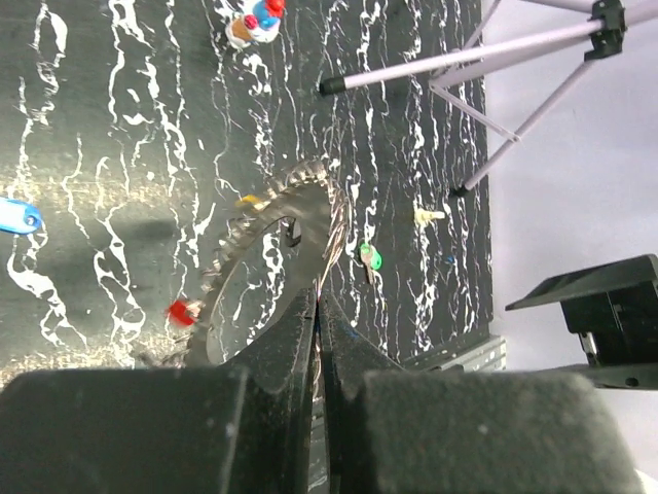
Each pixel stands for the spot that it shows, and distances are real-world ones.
Query: Between the point at (x=522, y=153) and the point at (x=398, y=191), what's the distance?
Result: 14.4 in
Query: Give me the depth of the point at (x=522, y=153).
Result: 31.6 in
Query: Could you estimate how far the point at (x=503, y=147) is from the camera?
Result: 24.3 in
Query: What depth would a depth sensor at the camera report for the point at (x=348, y=343)?
Result: 3.7 in
Query: i need the depth for the point at (x=398, y=191)
Result: 23.8 in
Query: What is the Euclidean distance between the point at (x=503, y=147) and the point at (x=348, y=343)?
Result: 24.4 in
Query: How far is the point at (x=207, y=116) from where the picture was taken?
Result: 15.2 in
Query: Is the gap between the camera and the point at (x=541, y=145) smaller than 20 in?
Result: No
